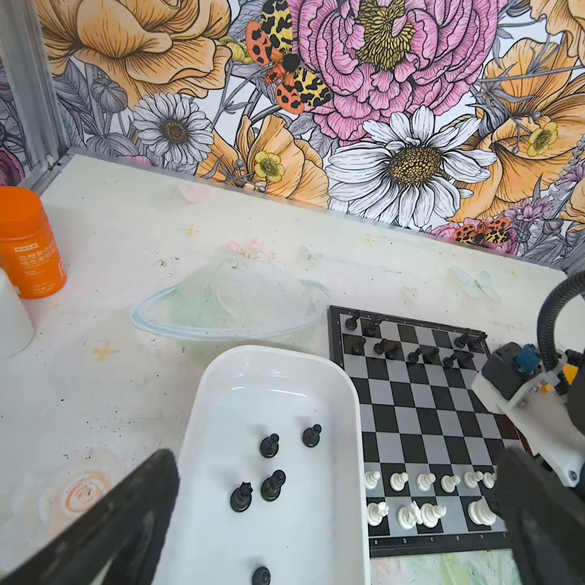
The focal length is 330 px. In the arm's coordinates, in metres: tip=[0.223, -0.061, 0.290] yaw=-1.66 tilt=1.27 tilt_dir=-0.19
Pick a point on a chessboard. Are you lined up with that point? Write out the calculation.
Chessboard: pixel (430, 429)
Spot straight below the gripper: (228, 582)
Error right in the picture ~ 0.219 m
Error up in the picture ~ 0.143 m
Picture right, in the arm's axes = (cos(yaw), sin(yaw)) = (cos(-1.66), sin(-1.66)) = (-0.089, -0.996)
Picture up, in the arm's axes = (-sin(yaw), cos(yaw)) = (0.996, -0.089)
Move = error right * picture right + error up * picture up = 0.219 * (-0.089, -0.996) + 0.143 * (0.996, -0.089) = (0.123, -0.231) m
Target = tip + move = (0.223, -0.061) + (0.123, -0.231) = (0.346, -0.292) m
Length of the move = sqrt(0.123**2 + (-0.231)**2) = 0.262 m
Lined up (within 0.02 m)? 0.262 >= 0.02, so no
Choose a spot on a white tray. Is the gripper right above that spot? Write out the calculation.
White tray: pixel (268, 391)
Spot straight below the gripper: (228, 582)
Error right in the picture ~ 0.007 m
Error up in the picture ~ 0.163 m
Picture right, in the arm's axes = (cos(yaw), sin(yaw)) = (cos(-1.66), sin(-1.66)) = (-0.089, -0.996)
Picture up, in the arm's axes = (-sin(yaw), cos(yaw)) = (0.996, -0.089)
Move = error right * picture right + error up * picture up = 0.007 * (-0.089, -0.996) + 0.163 * (0.996, -0.089) = (0.162, -0.021) m
Target = tip + move = (0.223, -0.061) + (0.162, -0.021) = (0.385, -0.082) m
Length of the move = sqrt(0.162**2 + (-0.021)**2) = 0.163 m
Lined up (within 0.02 m)? 0.163 >= 0.02, so no
